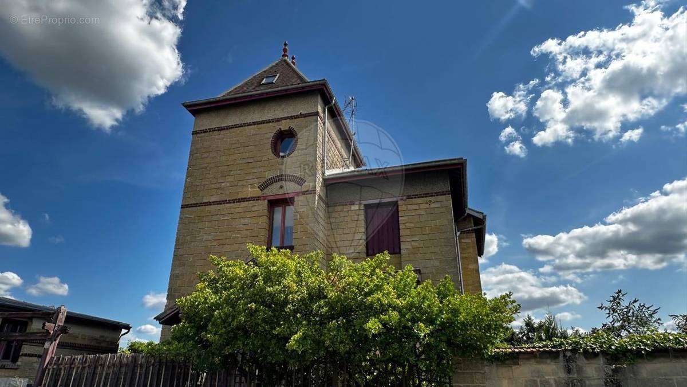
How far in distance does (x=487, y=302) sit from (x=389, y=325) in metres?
1.88

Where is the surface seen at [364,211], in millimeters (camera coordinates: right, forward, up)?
(654, 12070, -573)

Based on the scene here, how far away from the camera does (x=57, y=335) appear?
28.8 ft

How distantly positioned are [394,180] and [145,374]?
8.13 meters

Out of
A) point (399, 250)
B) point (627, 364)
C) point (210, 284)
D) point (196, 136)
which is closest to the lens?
point (627, 364)

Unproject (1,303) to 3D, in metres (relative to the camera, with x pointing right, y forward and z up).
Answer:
(-11.25, 12.69, -3.61)

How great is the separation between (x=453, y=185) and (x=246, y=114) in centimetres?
748

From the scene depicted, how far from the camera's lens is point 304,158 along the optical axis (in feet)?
40.5

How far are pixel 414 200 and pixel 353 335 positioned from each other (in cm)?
628

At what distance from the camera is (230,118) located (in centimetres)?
1377

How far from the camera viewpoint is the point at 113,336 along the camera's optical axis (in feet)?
53.9

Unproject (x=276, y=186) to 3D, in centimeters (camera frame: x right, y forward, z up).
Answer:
(-211, 1219, 22)

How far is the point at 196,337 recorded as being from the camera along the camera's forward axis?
22.9 ft

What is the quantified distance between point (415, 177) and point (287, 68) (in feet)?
23.8

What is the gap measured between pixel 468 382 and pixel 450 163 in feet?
21.1

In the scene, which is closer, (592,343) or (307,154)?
(592,343)

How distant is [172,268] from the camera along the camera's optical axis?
11.8 metres

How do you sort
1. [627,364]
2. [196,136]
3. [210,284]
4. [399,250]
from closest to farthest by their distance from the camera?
[627,364] < [210,284] < [399,250] < [196,136]

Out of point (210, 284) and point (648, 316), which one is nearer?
point (210, 284)

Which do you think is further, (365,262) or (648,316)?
(648,316)

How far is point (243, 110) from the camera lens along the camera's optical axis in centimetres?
1371

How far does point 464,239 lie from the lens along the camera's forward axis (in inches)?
558

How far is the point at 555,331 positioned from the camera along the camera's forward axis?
16750 millimetres
